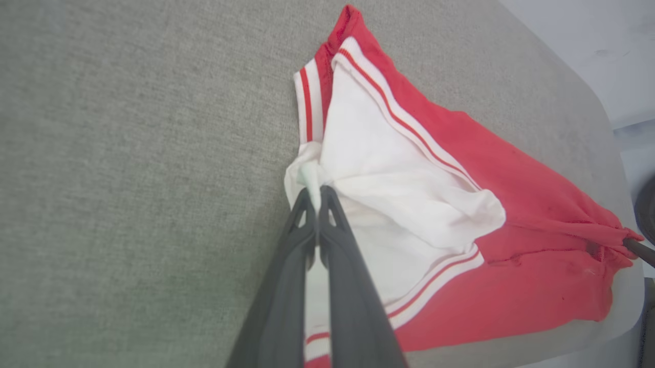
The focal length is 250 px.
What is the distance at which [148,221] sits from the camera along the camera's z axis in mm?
117

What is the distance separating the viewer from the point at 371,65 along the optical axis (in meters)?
0.167

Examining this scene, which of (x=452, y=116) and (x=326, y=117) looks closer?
(x=326, y=117)

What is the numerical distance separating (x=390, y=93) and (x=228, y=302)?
0.532ft

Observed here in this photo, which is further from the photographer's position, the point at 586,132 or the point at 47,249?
the point at 586,132

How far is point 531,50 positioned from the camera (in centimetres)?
34.3

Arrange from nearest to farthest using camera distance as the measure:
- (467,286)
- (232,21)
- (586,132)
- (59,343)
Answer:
(59,343) < (232,21) < (467,286) < (586,132)

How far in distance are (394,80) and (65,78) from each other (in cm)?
18.3

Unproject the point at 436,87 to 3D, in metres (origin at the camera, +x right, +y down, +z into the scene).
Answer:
(0.096, -0.076, 0.218)

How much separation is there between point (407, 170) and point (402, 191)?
0.021 metres

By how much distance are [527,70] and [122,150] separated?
426 millimetres

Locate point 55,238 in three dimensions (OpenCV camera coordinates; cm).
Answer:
(-11.6, 2.8, 10.2)

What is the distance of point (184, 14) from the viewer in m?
0.141

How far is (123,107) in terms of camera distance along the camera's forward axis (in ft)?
0.391

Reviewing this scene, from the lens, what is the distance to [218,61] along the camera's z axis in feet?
0.467

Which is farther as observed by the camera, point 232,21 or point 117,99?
point 232,21

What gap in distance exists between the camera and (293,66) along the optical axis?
0.162 metres

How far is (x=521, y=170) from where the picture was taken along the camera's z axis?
22.9cm

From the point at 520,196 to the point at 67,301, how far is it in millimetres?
326

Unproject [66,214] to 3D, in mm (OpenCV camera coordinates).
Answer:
(-113, 17, 104)

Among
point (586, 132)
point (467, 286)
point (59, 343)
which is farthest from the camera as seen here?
point (586, 132)

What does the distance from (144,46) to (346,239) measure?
14.3 centimetres

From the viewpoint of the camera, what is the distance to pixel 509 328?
21.4 centimetres
